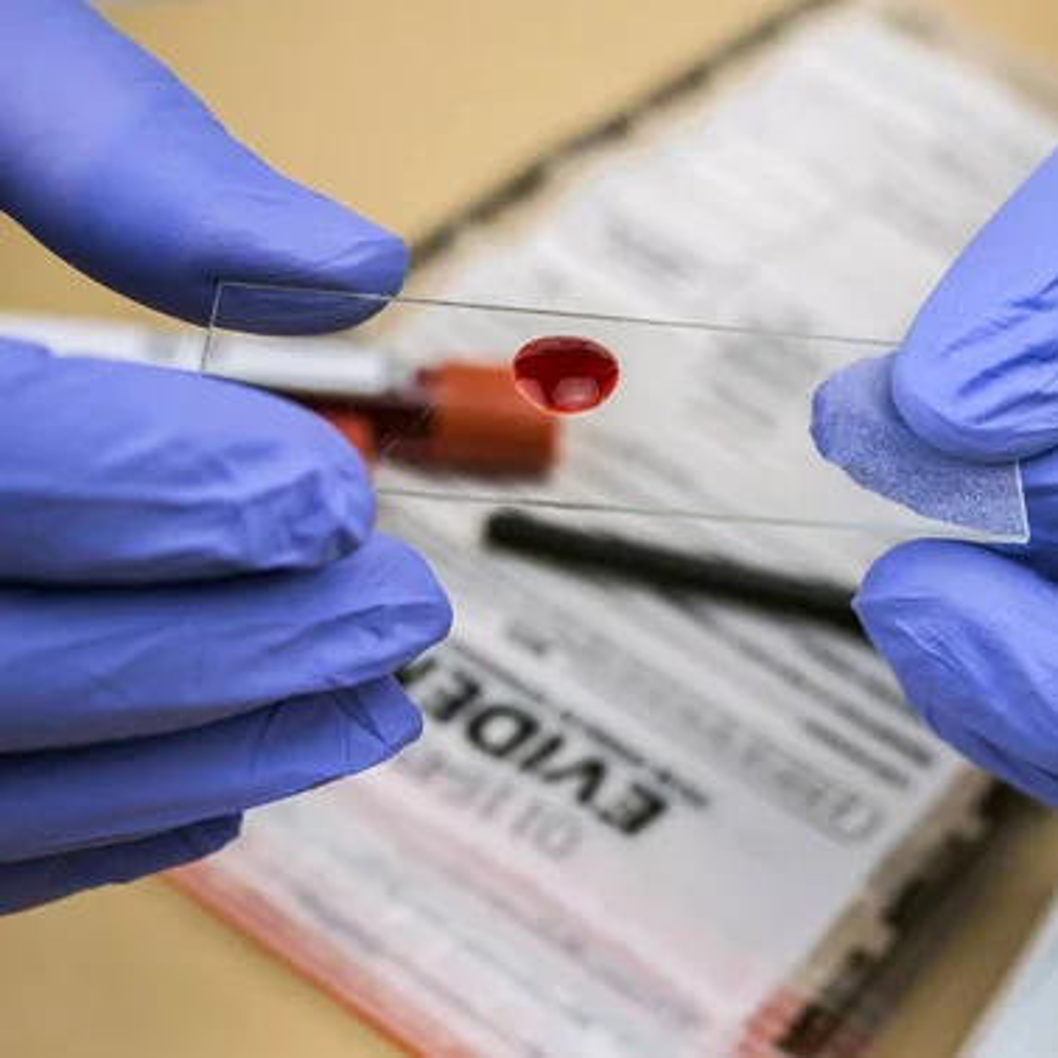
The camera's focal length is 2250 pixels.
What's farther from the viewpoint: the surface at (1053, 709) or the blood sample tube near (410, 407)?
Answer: The blood sample tube near (410, 407).
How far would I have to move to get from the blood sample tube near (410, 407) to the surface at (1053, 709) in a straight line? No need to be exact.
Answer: 0.11 metres.
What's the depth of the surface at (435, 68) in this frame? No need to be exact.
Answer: 0.44 metres.
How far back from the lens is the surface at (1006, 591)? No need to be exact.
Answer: 0.30 metres.
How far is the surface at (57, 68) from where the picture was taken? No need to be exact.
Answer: 0.30 metres.
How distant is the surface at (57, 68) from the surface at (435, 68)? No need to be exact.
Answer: 0.15 metres.
